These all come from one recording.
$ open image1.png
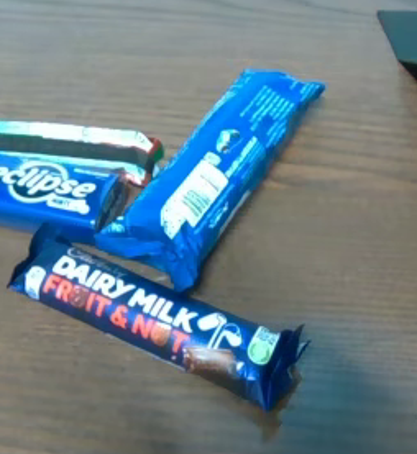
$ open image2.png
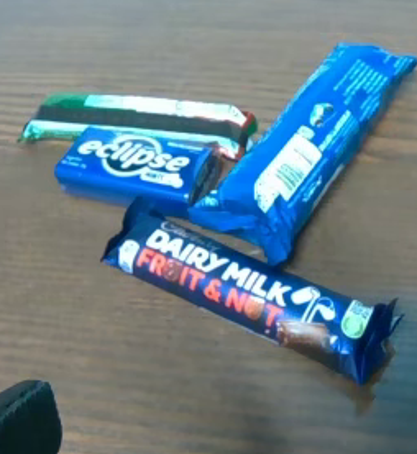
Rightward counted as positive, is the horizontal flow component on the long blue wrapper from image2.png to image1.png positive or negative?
negative
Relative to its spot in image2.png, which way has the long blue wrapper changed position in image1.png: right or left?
left
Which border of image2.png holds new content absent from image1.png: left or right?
left
